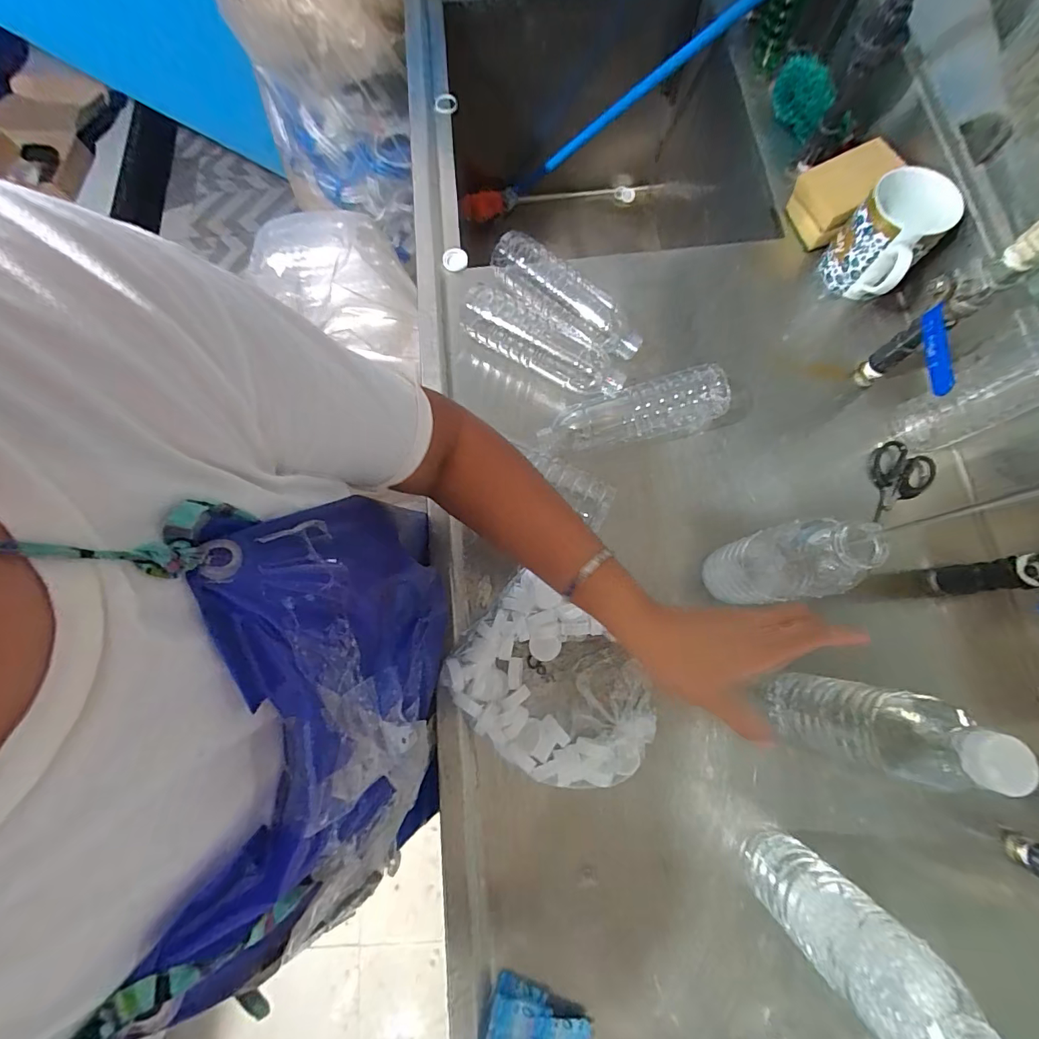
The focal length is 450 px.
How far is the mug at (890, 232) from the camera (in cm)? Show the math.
Endpoints: (945, 175), (829, 294)
Physical size ≈ 19.0 cm
Apparent size = √((945 - 829)² + (294 - 175)²) = 166 px
Depth = focal length · physical size / apparent size = 450 · 19.0 / 166 = 51.5 cm
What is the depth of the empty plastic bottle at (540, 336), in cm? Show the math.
Endpoints: (463, 300), (622, 388)
Physical size ≈ 21.8 cm
Apparent size = √((622 - 463)² + (388 - 300)²) = 182 px
Depth = focal length · physical size / apparent size = 450 · 21.8 / 182 = 53.9 cm
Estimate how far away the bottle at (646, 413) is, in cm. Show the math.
Endpoints: (536, 440), (732, 391)
Physical size ≈ 22.4 cm
Apparent size = √((732 - 536)² + (440 - 391)²) = 202 px
Depth = focal length · physical size / apparent size = 450 · 22.4 / 202 = 49.9 cm
